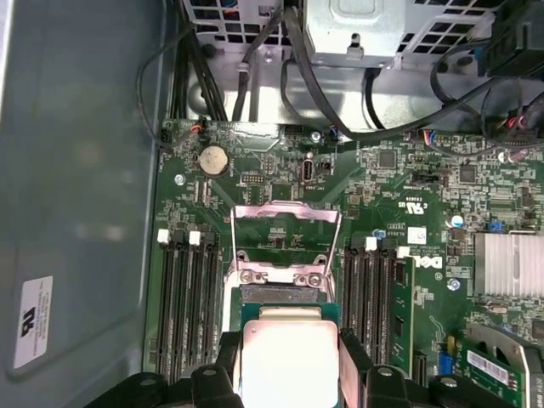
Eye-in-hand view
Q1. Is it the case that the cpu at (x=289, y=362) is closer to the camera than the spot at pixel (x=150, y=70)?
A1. Yes

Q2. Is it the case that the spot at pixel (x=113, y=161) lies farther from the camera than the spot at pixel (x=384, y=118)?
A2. No

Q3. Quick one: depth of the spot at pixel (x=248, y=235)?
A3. 235 mm

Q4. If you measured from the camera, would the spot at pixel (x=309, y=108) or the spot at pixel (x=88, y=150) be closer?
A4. The spot at pixel (x=88, y=150)

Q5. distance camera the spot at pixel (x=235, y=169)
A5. 239 mm

